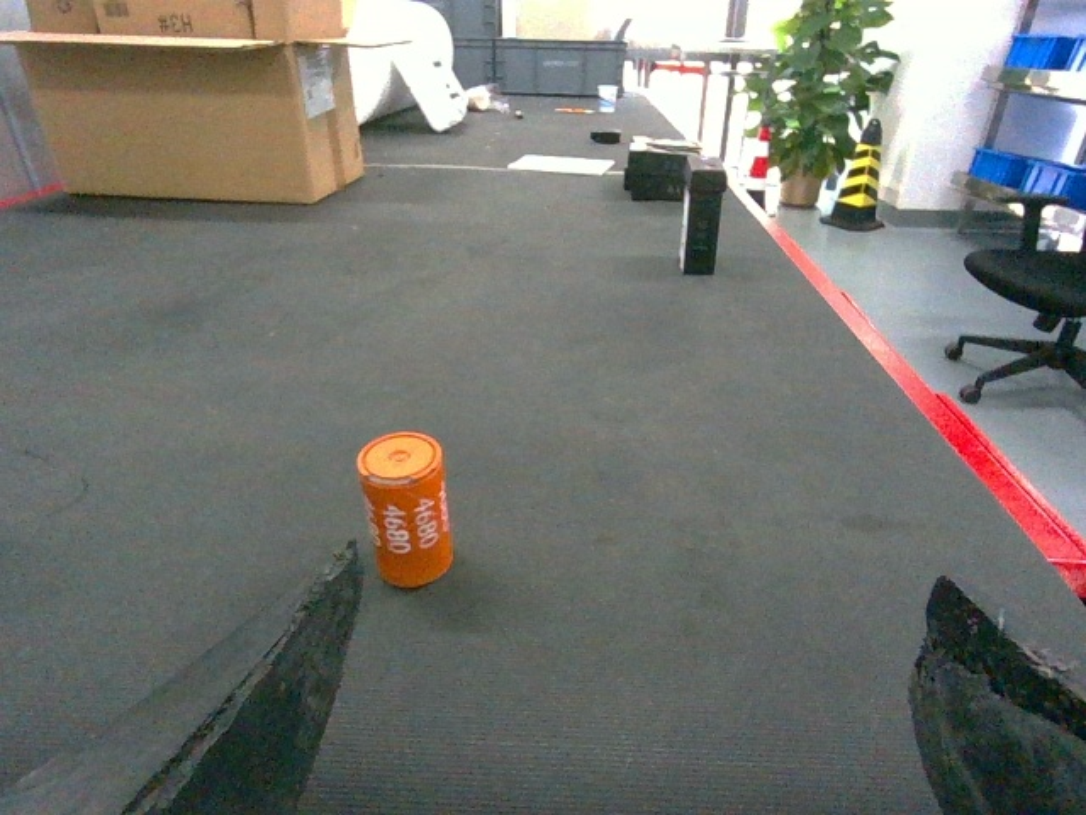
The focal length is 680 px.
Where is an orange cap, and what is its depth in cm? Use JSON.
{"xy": [404, 506], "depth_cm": 36.5}
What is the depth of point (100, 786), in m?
0.062
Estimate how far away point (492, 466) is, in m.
0.506
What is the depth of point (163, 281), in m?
0.839
